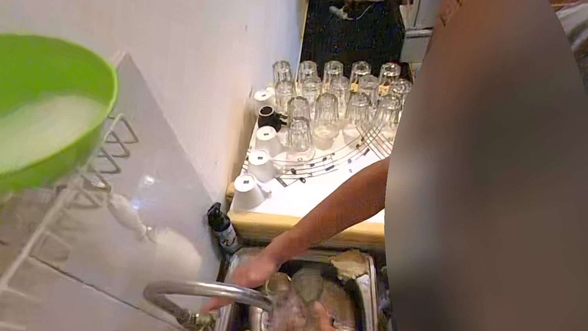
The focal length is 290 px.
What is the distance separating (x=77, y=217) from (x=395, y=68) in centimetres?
90.4

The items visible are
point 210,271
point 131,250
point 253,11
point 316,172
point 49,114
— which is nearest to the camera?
point 49,114

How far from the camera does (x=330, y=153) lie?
35.85 inches

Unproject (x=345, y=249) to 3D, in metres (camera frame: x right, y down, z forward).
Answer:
(0.137, 0.225, 0.784)

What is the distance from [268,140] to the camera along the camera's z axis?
0.906m

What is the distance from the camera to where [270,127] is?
0.925 m

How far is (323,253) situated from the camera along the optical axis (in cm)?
79.2

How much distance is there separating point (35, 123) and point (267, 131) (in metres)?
0.649

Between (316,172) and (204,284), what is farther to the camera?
(316,172)

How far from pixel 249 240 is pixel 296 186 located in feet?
0.672

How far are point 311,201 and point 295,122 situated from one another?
231mm

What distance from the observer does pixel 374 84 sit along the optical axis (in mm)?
970

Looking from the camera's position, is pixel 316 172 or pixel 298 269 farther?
pixel 316 172

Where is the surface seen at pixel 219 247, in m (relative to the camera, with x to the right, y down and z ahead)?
(-0.203, 0.223, 0.793)

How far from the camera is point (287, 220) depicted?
0.809 metres

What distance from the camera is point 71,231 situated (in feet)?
1.245

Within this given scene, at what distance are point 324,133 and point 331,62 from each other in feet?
0.798

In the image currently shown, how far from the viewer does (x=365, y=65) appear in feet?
3.148

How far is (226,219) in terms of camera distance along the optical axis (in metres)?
0.759

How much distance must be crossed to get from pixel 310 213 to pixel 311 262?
0.974 ft

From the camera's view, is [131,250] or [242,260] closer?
[131,250]

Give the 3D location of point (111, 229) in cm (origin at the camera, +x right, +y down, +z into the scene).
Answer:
(-25.2, 8.8, 40.4)

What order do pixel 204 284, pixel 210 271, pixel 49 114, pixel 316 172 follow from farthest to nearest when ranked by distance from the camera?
pixel 316 172 > pixel 210 271 > pixel 204 284 > pixel 49 114
